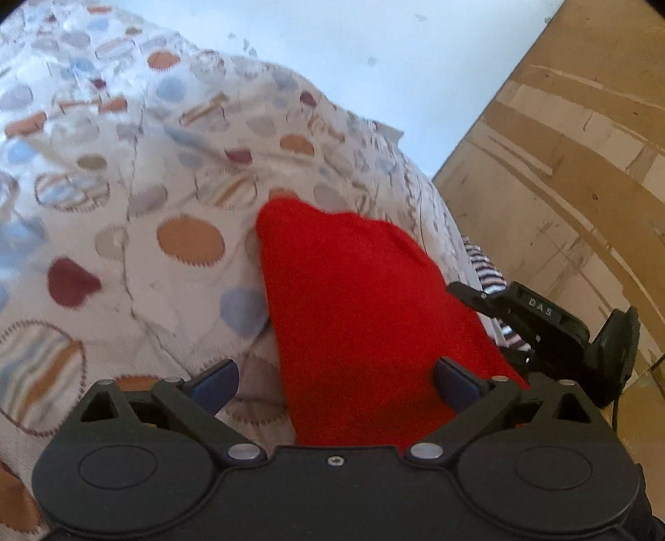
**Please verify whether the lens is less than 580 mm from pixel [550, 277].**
No

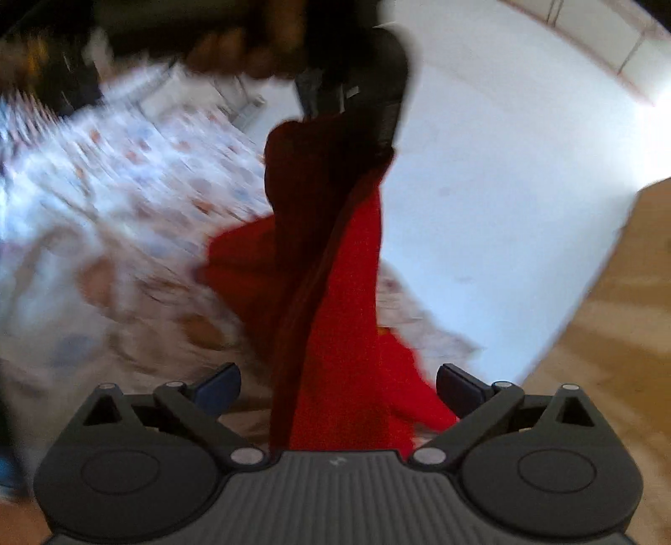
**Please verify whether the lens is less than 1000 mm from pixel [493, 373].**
No

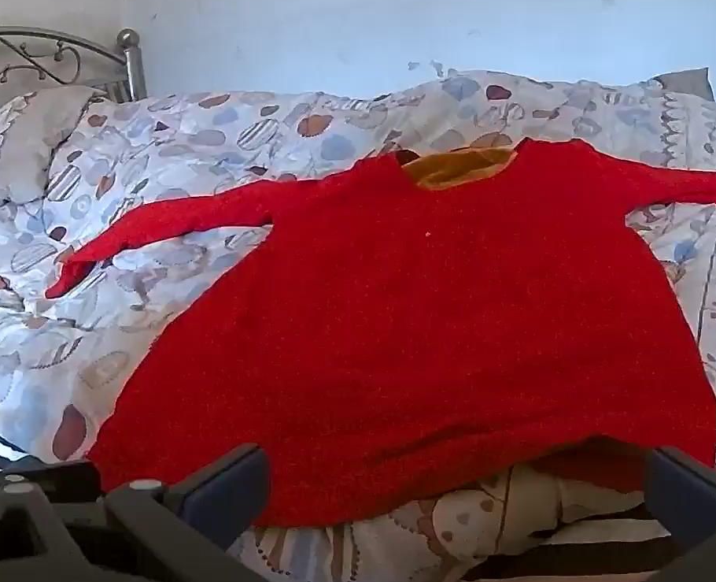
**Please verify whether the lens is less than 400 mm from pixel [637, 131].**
No

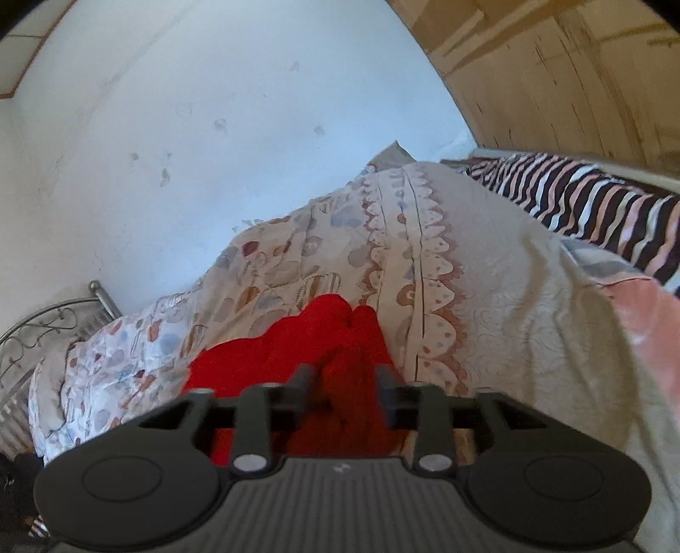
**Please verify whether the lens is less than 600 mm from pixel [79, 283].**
No

